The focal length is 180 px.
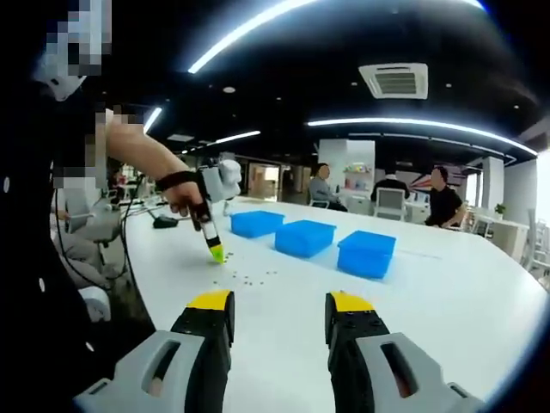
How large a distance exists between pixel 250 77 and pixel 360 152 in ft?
9.46

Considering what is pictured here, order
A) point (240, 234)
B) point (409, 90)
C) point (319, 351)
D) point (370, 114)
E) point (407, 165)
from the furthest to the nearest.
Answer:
point (407, 165)
point (370, 114)
point (409, 90)
point (240, 234)
point (319, 351)

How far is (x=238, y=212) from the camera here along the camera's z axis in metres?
0.95

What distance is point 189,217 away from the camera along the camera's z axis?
0.73 meters

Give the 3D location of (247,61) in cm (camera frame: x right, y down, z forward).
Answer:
(-43.4, -205.8, 190.0)

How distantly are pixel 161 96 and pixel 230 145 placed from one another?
2396 millimetres

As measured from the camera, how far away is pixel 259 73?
2.21m

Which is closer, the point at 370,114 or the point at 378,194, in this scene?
the point at 378,194

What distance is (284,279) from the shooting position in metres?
0.32

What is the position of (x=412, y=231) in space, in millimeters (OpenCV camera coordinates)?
(658, 110, 711)

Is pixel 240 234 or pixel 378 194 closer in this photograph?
pixel 240 234

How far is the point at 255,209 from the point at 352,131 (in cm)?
433.9

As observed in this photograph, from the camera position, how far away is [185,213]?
0.32 metres

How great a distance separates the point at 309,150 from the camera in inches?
176.66

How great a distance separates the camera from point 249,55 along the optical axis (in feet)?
5.78

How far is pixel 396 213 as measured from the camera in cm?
227.0

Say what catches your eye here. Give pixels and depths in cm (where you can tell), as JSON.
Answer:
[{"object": "black cable", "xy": [126, 222]}, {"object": "bins", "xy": [304, 236], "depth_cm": 42.0}, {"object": "resistors", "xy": [247, 276], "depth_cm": 31.6}]

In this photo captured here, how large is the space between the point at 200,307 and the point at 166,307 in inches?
7.35
